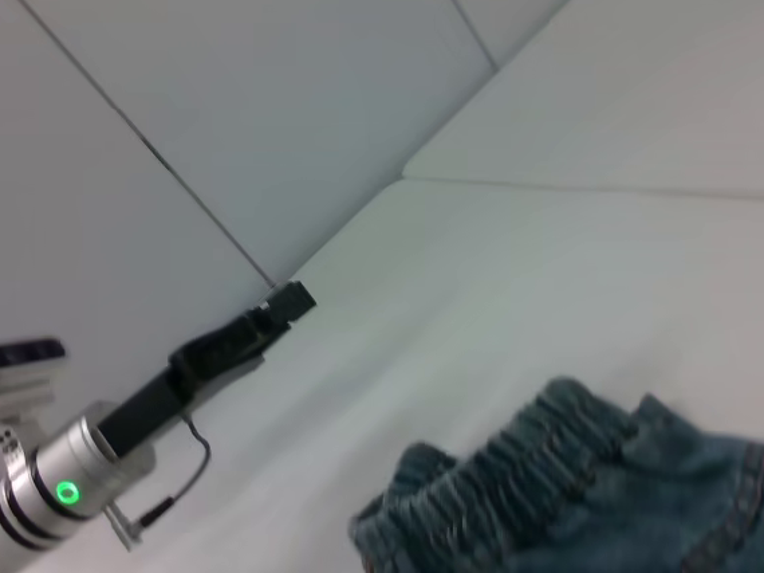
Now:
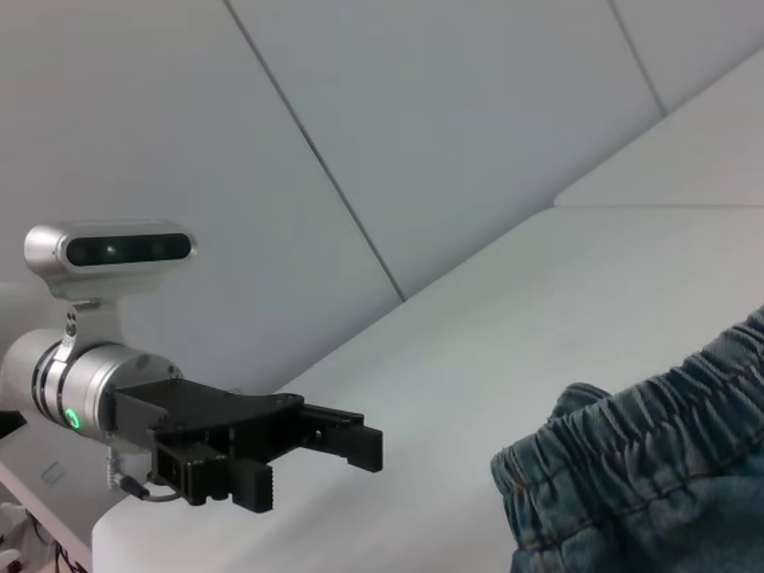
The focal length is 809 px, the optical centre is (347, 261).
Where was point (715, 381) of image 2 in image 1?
[514, 459]
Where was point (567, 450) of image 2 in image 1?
[402, 533]
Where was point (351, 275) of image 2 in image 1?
[219, 275]
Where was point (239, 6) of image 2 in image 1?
[54, 26]
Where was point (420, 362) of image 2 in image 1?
[294, 364]
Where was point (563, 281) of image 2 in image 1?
[415, 268]
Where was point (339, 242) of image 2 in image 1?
[202, 245]
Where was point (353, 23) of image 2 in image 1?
[178, 26]
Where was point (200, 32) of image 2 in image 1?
[17, 61]
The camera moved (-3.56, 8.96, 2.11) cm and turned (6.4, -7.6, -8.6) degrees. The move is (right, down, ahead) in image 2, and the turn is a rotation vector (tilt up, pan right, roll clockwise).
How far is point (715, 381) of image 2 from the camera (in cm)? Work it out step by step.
Match in image 1: (514, 459)
Lens distortion: small
Without the rotation = (514, 459) rotated by (-6.4, 7.6, 8.6) degrees = (596, 600)
Disparity in y = 600 - 381 = 219 px
Pixels from centre = 600 - 261 = 339 px
Depth = (focal length × move down - pixels from centre × move ahead) / disparity = (809 × 8.96 - 339 × 2.11) / 219 = (7248.64 - 715.29) / 219 = 6533.35 / 219 = 29.8 cm
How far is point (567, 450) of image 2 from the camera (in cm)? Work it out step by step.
Match in image 1: (402, 533)
Lens distortion: small
Without the rotation = (402, 533) rotated by (-6.4, 7.6, 8.6) degrees = (465, 657)
Disparity in y = 657 - 450 = 207 px
Pixels from centre = 657 - 261 = 396 px
Depth = (focal length × move down - pixels from centre × move ahead) / disparity = (809 × 8.96 - 396 × 2.11) / 207 = (7248.64 - 835.56) / 207 = 6413.08 / 207 = 31.0 cm
